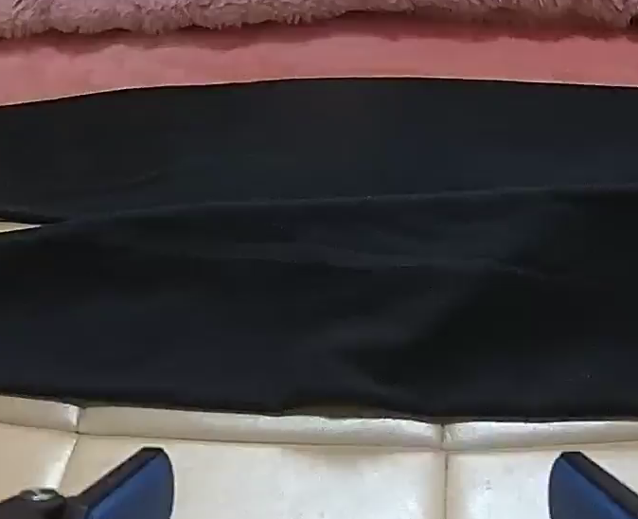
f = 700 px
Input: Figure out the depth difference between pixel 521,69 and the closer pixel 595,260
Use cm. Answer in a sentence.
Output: It's 19.4 centimetres deeper.
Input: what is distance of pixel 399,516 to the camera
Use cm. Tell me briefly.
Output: Roughly 31.3 centimetres from the viewpoint.
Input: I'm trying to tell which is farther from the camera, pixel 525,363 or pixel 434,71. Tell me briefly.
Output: Pixel 434,71, I'd say.
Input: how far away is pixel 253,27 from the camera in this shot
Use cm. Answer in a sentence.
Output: The depth is 62.9 centimetres.
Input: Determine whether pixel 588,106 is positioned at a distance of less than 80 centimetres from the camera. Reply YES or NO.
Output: YES
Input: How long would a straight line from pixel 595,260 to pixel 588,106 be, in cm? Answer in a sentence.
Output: That's roughly 18.6 centimetres.
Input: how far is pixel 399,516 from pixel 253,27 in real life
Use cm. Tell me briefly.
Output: Somewhere around 47.1 centimetres.
